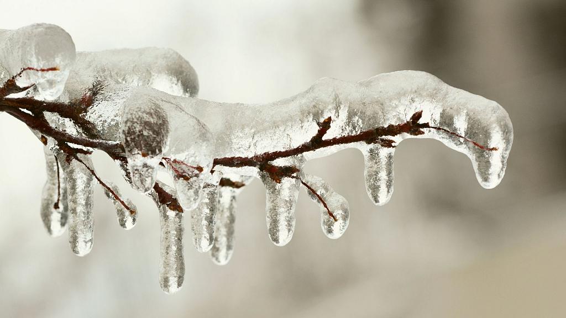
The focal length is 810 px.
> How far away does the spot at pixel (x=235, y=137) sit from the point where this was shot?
0.25 meters
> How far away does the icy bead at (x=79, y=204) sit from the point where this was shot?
0.28 meters
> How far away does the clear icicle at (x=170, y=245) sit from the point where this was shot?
0.28 meters
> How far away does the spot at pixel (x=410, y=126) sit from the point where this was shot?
0.25 meters
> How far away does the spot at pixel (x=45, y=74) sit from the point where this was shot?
0.24 meters
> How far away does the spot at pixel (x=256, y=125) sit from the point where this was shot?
0.25 meters
